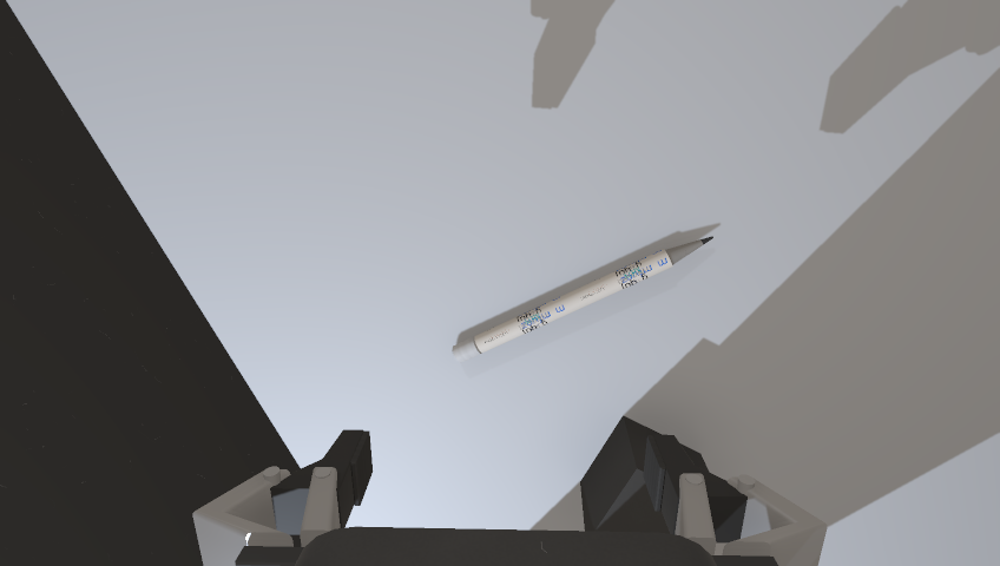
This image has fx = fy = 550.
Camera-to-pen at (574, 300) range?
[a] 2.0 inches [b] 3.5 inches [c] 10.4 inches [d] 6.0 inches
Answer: c
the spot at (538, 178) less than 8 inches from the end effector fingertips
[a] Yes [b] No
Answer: a
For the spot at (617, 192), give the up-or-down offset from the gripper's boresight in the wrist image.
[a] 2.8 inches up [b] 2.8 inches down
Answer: a
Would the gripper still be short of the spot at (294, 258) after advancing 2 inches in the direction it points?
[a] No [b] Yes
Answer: b
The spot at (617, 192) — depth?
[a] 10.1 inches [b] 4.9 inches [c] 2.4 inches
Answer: a
